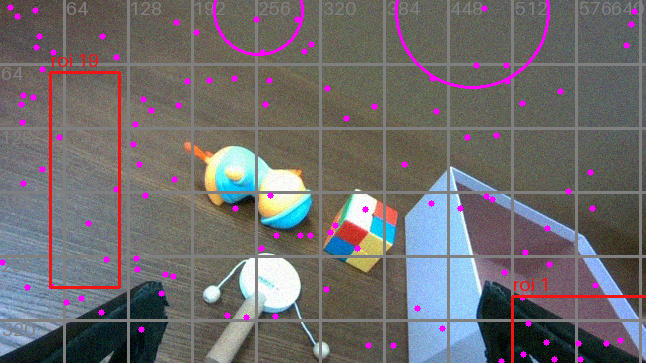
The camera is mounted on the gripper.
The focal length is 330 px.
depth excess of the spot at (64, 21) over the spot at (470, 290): 17.0 centimeters
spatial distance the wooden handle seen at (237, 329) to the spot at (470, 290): 16.9 centimeters
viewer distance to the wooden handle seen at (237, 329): 21.9 centimeters
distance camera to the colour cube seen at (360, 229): 29.1 centimeters
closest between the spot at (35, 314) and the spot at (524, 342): the spot at (524, 342)
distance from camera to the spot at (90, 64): 37.3 centimeters
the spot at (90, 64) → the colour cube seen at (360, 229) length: 35.9 centimeters
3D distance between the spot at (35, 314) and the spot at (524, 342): 24.7 centimeters
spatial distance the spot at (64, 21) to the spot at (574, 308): 69.3 centimeters
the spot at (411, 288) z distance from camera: 32.2 centimeters
